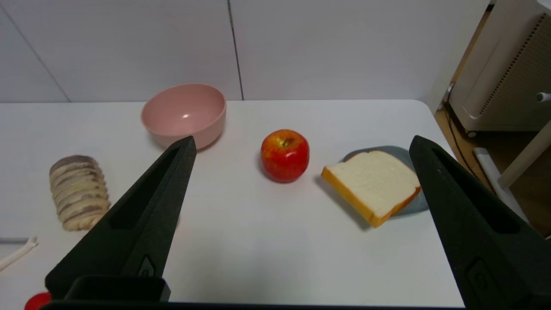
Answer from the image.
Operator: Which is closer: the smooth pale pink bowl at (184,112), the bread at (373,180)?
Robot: the bread
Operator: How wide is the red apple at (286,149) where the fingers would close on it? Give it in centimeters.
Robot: 7.3 cm
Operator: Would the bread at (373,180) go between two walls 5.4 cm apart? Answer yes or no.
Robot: no
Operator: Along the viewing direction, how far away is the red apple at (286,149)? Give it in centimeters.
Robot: 41.8 cm
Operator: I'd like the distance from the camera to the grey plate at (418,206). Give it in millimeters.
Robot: 399 mm
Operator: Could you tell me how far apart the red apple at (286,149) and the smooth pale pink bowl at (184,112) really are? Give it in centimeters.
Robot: 26.6 cm
